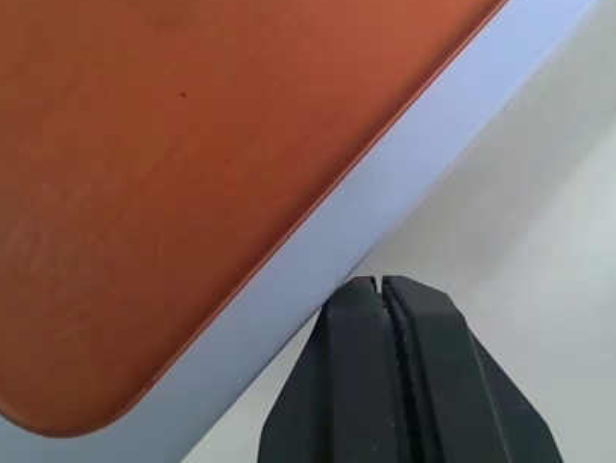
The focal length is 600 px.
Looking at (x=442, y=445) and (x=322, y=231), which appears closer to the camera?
(x=442, y=445)

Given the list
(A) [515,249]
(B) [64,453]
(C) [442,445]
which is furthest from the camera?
(A) [515,249]

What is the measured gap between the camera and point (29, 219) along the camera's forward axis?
0.098 m

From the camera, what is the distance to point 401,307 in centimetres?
8.2

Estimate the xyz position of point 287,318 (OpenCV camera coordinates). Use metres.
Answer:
(-0.003, 0.013, 0.087)

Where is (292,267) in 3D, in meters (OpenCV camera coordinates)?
(-0.002, 0.005, 0.089)

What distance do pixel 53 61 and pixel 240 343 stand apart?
58mm

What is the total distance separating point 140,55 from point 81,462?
0.066 metres

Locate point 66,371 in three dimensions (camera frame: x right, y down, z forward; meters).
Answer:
(-0.037, 0.021, 0.092)

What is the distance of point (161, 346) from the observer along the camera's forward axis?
0.302 ft

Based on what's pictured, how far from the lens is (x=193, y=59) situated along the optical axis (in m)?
0.102

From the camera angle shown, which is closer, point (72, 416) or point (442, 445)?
point (442, 445)

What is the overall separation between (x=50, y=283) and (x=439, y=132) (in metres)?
0.066

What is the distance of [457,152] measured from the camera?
94 mm

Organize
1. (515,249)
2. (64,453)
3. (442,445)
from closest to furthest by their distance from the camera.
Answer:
(442,445)
(64,453)
(515,249)

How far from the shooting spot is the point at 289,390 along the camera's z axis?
7.1 cm

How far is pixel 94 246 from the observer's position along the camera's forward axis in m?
0.097

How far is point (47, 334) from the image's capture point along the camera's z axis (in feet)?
0.306

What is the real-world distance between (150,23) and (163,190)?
0.097 ft

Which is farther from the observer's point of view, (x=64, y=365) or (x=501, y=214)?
(x=501, y=214)

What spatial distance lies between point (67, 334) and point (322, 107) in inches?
2.13

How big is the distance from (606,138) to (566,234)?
2.4 cm

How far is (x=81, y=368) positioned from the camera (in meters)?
0.092
